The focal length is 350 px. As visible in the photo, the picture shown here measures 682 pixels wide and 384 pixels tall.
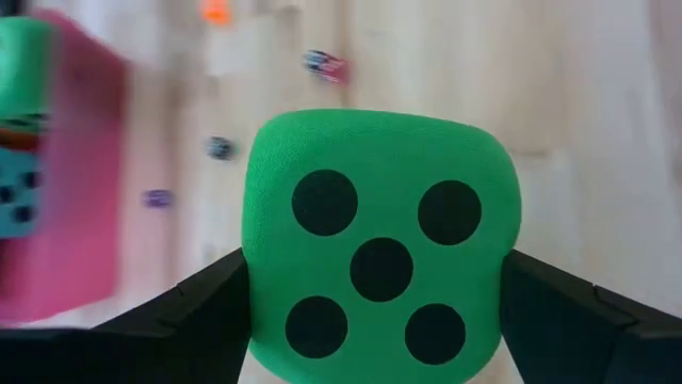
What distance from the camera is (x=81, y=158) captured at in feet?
0.919

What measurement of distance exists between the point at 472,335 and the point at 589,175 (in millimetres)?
156

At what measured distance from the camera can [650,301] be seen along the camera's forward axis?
179mm

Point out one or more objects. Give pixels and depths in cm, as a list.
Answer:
- bright green soft foam die (379, 245): 8.7 cm

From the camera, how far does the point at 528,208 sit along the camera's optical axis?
203 millimetres

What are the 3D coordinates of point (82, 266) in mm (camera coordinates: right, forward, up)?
(-212, 277, -57)

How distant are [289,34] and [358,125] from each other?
223 mm

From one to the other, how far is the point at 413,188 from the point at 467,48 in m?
0.180

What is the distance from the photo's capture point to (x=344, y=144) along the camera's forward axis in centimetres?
8.5

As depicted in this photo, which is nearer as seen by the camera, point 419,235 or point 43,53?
point 419,235

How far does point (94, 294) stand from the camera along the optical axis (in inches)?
11.38

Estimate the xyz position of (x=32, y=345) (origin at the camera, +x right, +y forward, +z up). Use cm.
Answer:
(-3.1, 3.5, -1.5)

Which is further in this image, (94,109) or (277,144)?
(94,109)

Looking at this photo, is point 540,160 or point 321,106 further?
point 321,106

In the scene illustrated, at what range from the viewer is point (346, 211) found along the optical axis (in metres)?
0.086

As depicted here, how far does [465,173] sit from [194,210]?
0.252m

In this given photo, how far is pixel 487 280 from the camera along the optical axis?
90mm

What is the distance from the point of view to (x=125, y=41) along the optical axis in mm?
337
